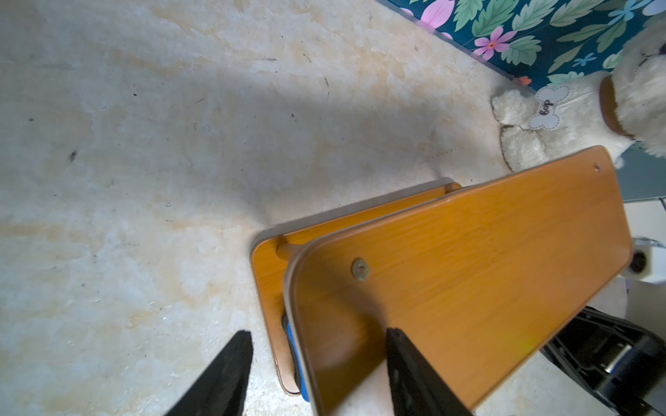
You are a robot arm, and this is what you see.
In the plane at right angles to the fingers, the tool must move to align with the large white plush dog by 345 millimeters right and 59 millimeters up.
Lining my fingers up with the white bone-shaped tag takes a sideways move of 321 millimeters right.
Along where the gripper points, the separation between its tips and the white bone-shaped tag is 289 millimeters.
